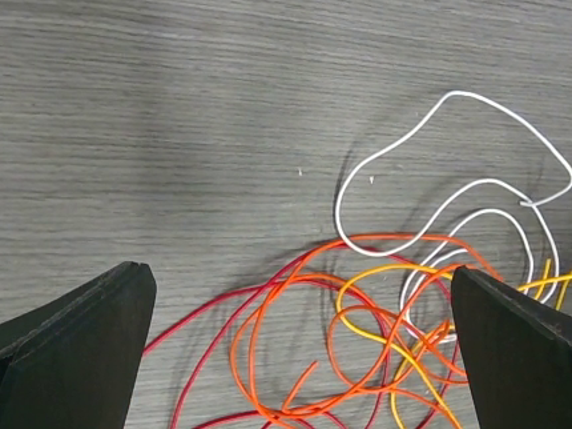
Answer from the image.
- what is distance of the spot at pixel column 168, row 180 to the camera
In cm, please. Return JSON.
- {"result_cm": 21.0}
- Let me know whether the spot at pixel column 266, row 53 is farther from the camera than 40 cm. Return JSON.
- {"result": false}
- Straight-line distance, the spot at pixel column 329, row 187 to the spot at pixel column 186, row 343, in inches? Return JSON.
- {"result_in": 3.6}
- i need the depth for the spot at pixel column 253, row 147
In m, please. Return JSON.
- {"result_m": 0.217}
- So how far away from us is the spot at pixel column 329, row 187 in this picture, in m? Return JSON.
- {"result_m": 0.231}
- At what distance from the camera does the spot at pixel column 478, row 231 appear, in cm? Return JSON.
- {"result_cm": 26.1}
